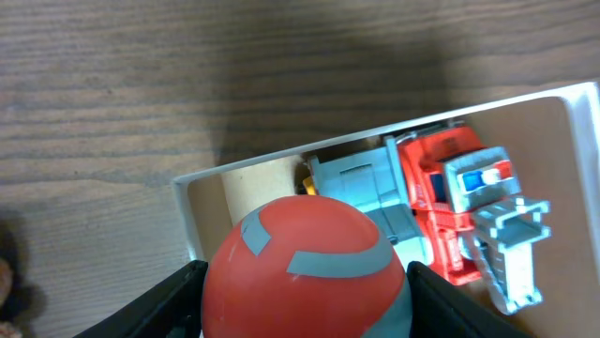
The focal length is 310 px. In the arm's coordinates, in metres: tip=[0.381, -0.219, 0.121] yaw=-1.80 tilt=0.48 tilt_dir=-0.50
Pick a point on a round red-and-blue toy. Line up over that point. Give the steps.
Round red-and-blue toy: at (307, 280)
Spot straight below the gripper: (300, 277)
Error right in the picture ≈ -0.002 m
Error up in the picture ≈ 0.007 m
Picture right, in the arm's axes = (cos(yaw), sin(yaw)) = (cos(-1.80), sin(-1.80)) = (-0.227, -0.974)
Picture up, in the arm's axes = (-sin(yaw), cos(yaw)) = (0.974, -0.227)
Move = error right × picture right + error up × picture up = -0.002 × (-0.227, -0.974) + 0.007 × (0.974, -0.227) = (0.007, 0.000) m
Target = tip + move = (0.381, -0.219) + (0.007, 0.000) = (0.388, -0.219) m
Length of the move = √(0.007² + 0.000²) = 0.007 m
Lined up before moving (within 0.02 m)? 0.007 < 0.02, so yes
